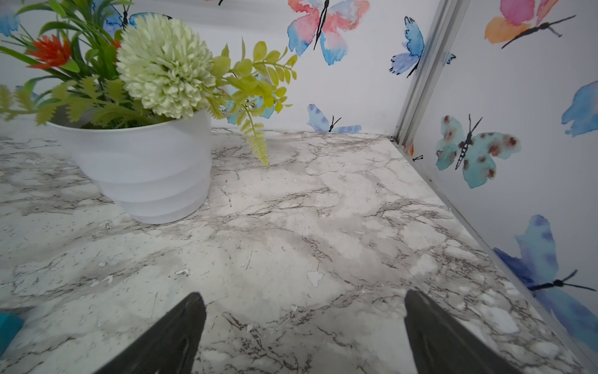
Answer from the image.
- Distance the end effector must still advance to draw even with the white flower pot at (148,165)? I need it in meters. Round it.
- 0.10 meters
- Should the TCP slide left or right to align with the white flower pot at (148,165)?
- left
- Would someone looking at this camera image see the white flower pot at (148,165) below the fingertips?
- no
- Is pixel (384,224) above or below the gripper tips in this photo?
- above
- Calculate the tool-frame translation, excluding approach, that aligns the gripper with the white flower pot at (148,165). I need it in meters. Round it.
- left 0.13 meters / up 0.02 meters
